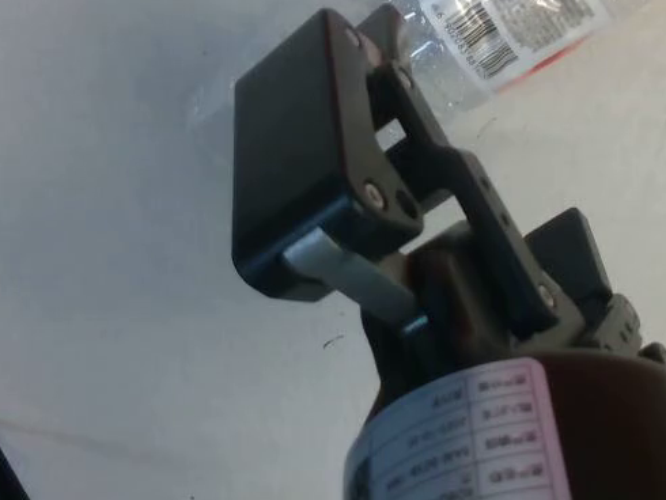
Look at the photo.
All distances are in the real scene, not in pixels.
[request] What is the distance between the spot at pixel (x=647, y=105) and the spot at pixel (x=105, y=449), measured point to point? Roughly is fine. Don't use digits.
[reply] four hundred sixteen millimetres
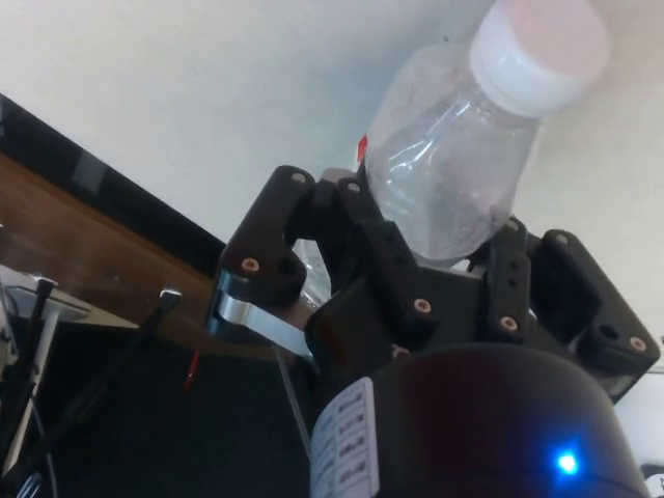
[request] What is the distance between the spot at pixel (x=175, y=113) and the spot at pixel (x=223, y=154), measured point to point? Roughly is fine. Don't use digits.
[reply] forty-six millimetres
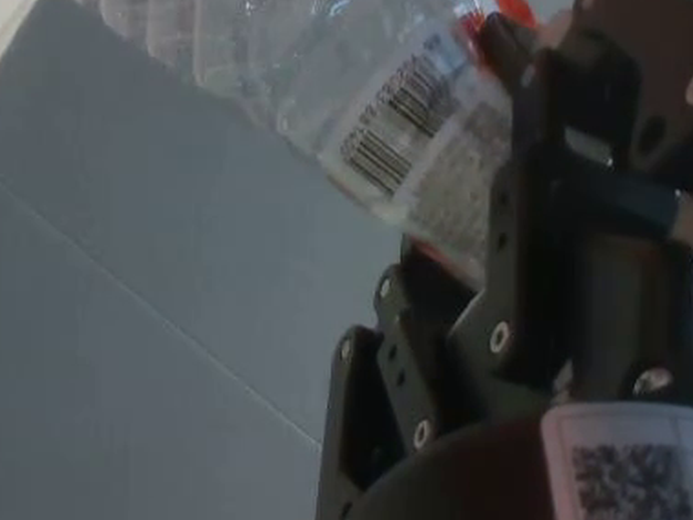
[request] What is the distance between the spot at pixel (x=119, y=271) and the spot at pixel (x=300, y=357), measured point to point? Roughly is fine. Don't use digits.
[reply] two hundred forty-nine millimetres
